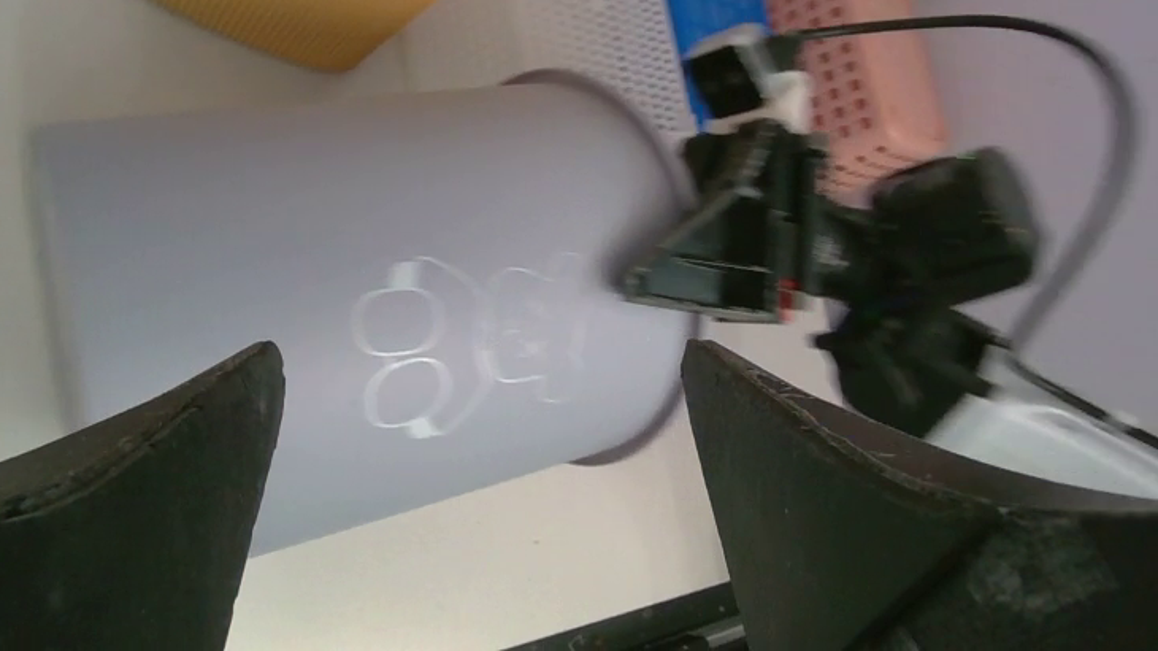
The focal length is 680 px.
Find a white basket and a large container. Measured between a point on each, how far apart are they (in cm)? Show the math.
White basket: at (559, 8), depth: about 53.9 cm
Large container: at (405, 234), depth: about 26.7 cm
Difference across the image: about 21.3 cm
Depth difference = 53.9 - 26.7 = 27.2 cm
Distance = sqrt(difference across the image^2 + depth difference^2) = sqrt(21.3^2 + 27.2^2) = 34.5 cm
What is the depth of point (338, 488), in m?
0.261
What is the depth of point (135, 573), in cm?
8.6
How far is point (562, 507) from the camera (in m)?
0.556
